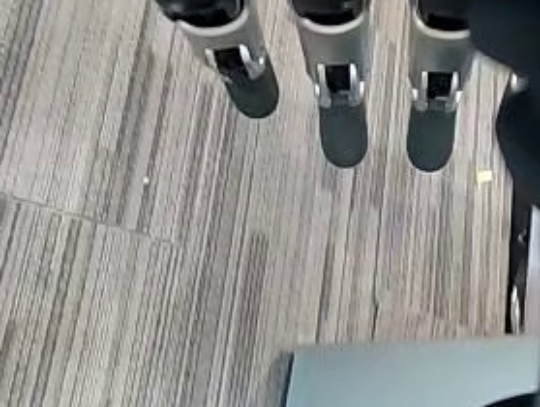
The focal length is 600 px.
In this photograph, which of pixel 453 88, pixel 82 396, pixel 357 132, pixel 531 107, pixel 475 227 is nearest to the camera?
pixel 531 107

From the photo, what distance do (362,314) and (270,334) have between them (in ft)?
0.515

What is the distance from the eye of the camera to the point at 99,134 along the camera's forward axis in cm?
66.6

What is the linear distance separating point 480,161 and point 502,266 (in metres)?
0.192

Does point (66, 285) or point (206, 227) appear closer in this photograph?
point (66, 285)

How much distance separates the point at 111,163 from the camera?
2.189 ft

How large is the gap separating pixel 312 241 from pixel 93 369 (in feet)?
1.007

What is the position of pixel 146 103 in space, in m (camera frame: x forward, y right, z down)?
(0.703, -0.125, -0.104)

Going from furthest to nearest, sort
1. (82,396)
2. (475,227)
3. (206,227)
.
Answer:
(475,227) > (206,227) > (82,396)

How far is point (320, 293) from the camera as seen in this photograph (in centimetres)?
79.2

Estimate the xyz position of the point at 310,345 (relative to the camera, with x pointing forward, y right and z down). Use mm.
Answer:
(702, 46, 166)

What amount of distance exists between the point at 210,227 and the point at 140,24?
0.228m

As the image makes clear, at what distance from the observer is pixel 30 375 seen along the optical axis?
0.587m

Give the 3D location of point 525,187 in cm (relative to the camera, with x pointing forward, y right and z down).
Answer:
(6.3, 2.8, -0.2)

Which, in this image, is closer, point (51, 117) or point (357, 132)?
point (357, 132)

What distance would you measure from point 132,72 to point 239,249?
21.8 centimetres

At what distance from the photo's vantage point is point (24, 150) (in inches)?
24.52

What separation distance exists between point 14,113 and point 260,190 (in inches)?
10.42

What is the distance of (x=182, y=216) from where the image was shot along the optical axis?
0.701 meters

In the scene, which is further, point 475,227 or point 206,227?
point 475,227

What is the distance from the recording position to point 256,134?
30.84 inches

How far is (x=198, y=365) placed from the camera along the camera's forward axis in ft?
2.216

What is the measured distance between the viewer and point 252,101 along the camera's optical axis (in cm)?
18.1
